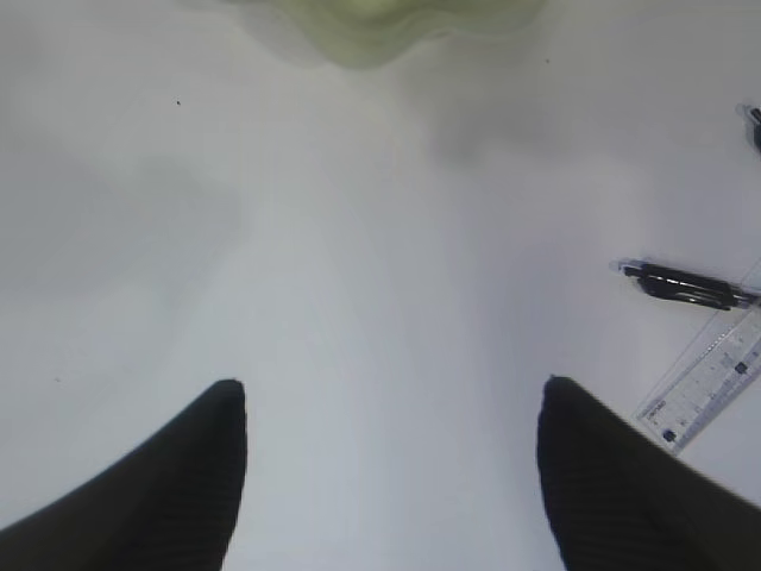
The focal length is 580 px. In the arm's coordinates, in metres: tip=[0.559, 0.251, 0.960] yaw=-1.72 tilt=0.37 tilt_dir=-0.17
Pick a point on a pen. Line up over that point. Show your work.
Pen: pixel (661, 282)
Spot straight below the gripper: (384, 327)
Gap right in the image ≈ 0.142 m
Gap up in the image ≈ 0.024 m
Image right, in the arm's axes = (cos(yaw), sin(yaw)) = (cos(-1.72), sin(-1.72)) = (-0.149, -0.989)
Image up, in the arm's axes = (-sin(yaw), cos(yaw)) = (0.989, -0.149)
Move = gap right * image right + gap up * image up = 0.142 * (-0.149, -0.989) + 0.024 * (0.989, -0.149) = (0.003, -0.144) m
New position = tip + move = (0.559, 0.251) + (0.003, -0.144) = (0.562, 0.107) m
Distance to move = sqrt(0.003^2 + (-0.144)^2) = 0.144 m
Lined up before the move (within 0.02 m)? 0.144 >= 0.02, so no
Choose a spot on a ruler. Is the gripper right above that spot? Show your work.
Ruler: pixel (693, 395)
Spot straight below the gripper: (384, 327)
Gap right in the image ≈ 0.162 m
Gap up in the image ≈ -0.033 m
Image right, in the arm's axes = (cos(yaw), sin(yaw)) = (cos(-1.72), sin(-1.72)) = (-0.149, -0.989)
Image up, in the arm's axes = (-sin(yaw), cos(yaw)) = (0.989, -0.149)
Move = gap right * image right + gap up * image up = 0.162 * (-0.149, -0.989) + (-0.033) * (0.989, -0.149) = (-0.057, -0.155) m
New position = tip + move = (0.559, 0.251) + (-0.057, -0.155) = (0.502, 0.096) m
Distance to move = sqrt((-0.057)^2 + (-0.155)^2) = 0.165 m
Lined up (within 0.02 m)? 0.165 >= 0.02, so no
